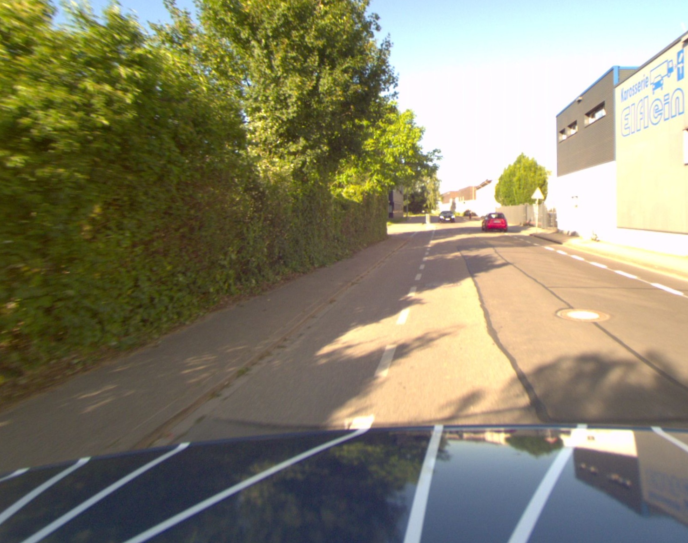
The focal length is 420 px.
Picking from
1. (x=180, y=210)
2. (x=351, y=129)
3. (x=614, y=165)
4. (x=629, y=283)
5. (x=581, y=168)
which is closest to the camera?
(x=180, y=210)

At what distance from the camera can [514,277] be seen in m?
10.5

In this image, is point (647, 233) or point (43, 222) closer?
point (43, 222)

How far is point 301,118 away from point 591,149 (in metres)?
17.3

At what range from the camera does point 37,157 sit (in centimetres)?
544

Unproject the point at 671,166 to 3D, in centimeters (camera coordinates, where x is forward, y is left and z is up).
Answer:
(1222, -1123, 349)

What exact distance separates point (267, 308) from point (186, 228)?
211 centimetres

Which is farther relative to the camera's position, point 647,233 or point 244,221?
point 647,233

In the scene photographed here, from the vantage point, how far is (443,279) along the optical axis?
1115 centimetres

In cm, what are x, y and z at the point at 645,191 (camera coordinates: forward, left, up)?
(1410, -1168, 295)

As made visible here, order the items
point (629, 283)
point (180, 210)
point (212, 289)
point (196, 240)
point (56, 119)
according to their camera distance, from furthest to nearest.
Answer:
point (629, 283) → point (212, 289) → point (196, 240) → point (180, 210) → point (56, 119)

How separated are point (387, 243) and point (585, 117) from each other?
42.9 ft

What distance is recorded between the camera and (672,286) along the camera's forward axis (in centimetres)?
926

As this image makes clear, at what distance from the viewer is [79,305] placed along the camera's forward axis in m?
5.22

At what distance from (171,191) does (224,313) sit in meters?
2.59

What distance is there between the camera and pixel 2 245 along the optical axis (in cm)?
467

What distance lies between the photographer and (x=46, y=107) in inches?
179

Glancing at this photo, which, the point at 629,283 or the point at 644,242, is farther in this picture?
the point at 644,242

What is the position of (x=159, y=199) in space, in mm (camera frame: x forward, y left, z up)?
(6054, 2269, 966)

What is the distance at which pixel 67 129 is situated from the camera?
4.67m

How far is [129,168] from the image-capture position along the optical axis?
5266 millimetres

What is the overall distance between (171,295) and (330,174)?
24.8 feet

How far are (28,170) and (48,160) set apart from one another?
1.12 feet
